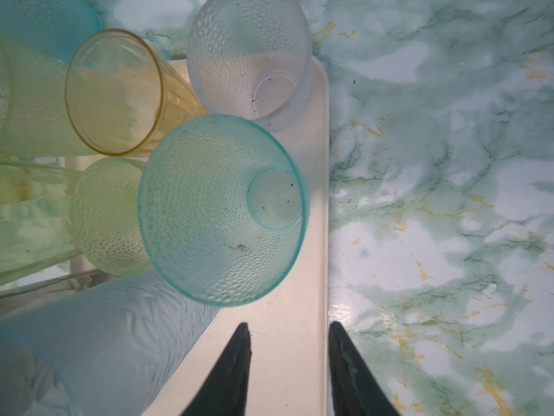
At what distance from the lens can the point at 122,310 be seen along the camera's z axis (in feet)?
0.430

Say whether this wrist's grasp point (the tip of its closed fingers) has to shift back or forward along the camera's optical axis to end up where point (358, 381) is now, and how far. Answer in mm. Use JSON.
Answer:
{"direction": "back", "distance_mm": 31}

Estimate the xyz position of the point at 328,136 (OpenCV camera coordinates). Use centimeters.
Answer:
(4.3, -5.5, 18.9)

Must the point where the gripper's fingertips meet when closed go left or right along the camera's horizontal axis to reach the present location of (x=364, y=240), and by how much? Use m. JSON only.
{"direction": "right", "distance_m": 0.073}

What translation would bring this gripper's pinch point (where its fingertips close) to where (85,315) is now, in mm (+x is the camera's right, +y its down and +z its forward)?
(-95, 0, 22)

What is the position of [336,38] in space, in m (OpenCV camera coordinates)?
(0.051, -0.136, 0.194)

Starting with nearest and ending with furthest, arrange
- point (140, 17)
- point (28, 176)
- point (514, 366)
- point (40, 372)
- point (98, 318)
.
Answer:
point (40, 372) → point (98, 318) → point (28, 176) → point (514, 366) → point (140, 17)

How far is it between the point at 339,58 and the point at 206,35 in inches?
4.40

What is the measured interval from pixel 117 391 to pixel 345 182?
0.189m

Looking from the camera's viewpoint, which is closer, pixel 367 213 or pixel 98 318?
pixel 98 318

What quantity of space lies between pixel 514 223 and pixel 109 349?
278mm

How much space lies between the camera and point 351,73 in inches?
7.61

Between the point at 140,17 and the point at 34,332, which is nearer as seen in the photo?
the point at 34,332

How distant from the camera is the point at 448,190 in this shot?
184mm

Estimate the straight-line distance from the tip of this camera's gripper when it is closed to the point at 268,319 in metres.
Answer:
0.140

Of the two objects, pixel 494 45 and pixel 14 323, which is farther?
pixel 494 45

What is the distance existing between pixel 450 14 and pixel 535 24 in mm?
61

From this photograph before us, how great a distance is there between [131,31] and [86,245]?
0.203 meters

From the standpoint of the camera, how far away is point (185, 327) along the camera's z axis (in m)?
0.167

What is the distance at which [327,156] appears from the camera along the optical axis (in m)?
0.192

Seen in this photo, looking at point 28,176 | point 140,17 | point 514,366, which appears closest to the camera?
point 28,176

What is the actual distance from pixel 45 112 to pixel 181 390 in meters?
0.261

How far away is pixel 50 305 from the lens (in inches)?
4.66

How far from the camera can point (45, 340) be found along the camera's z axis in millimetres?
100

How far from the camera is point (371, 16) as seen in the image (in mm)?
186

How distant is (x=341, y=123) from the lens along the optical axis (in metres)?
0.198

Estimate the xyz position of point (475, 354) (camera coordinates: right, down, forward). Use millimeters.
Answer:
(167, 116, 191)
